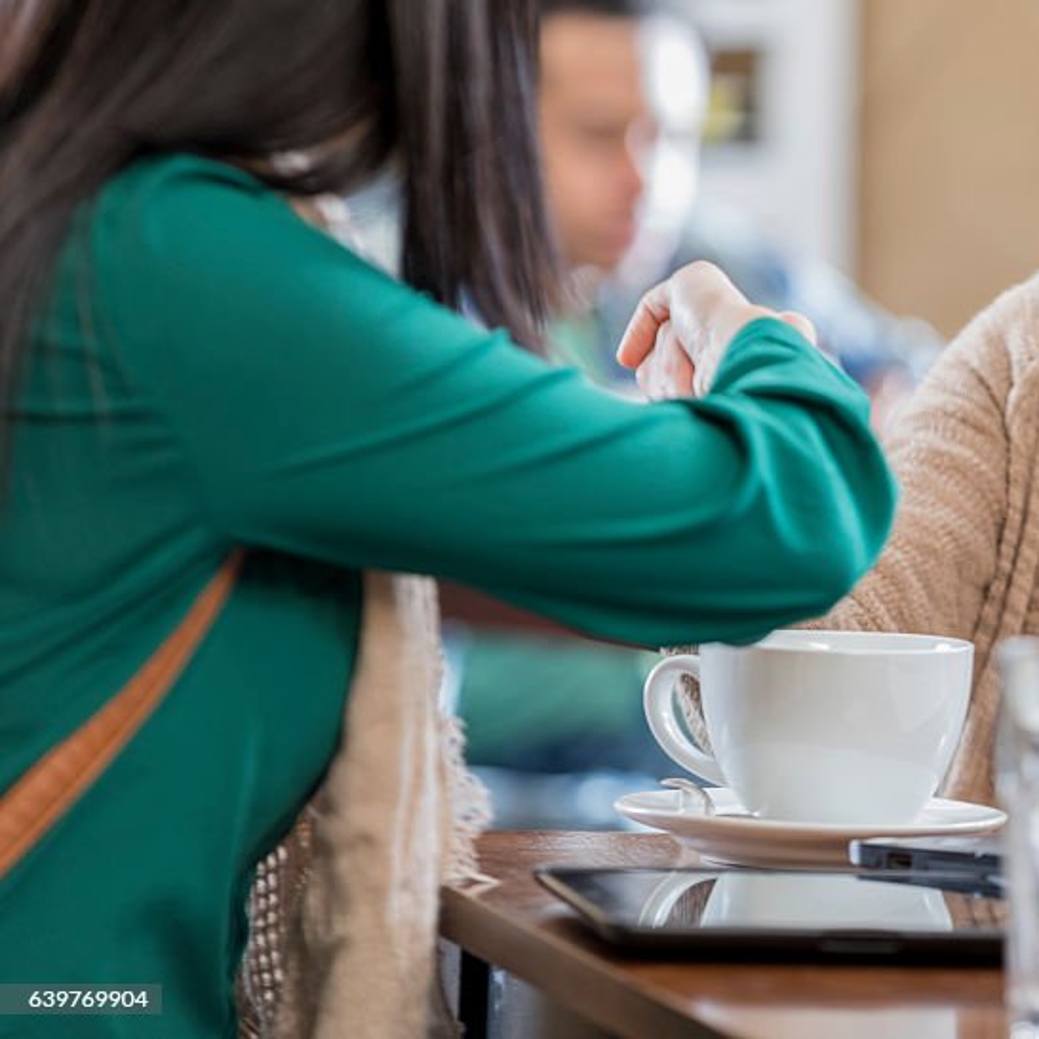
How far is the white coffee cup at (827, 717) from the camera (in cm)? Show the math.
Endpoints: (642, 704), (965, 723)
True size ≈ 12.4 cm
Size in the image = √((965 - 642)² + (723 - 704)²) = 324 px
Focal length ≈ 5720 px
Distance = focal length · true size / size in the image = 5720 · 12.4 / 324 = 218.9 cm
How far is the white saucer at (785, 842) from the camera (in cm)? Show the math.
Endpoints: (615, 812), (1001, 830)
True size ≈ 14.7 cm
Size in the image = √((1001 - 615)² + (830 - 812)²) = 386 px
Distance = focal length · true size / size in the image = 5720 · 14.7 / 386 = 217.8 cm
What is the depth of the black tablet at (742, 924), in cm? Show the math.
Endpoints: (557, 901), (1006, 912)
True size ≈ 16.2 cm
Size in the image = √((1006 - 557)² + (912 - 901)²) = 449 px
Distance = focal length · true size / size in the image = 5720 · 16.2 / 449 = 206.4 cm
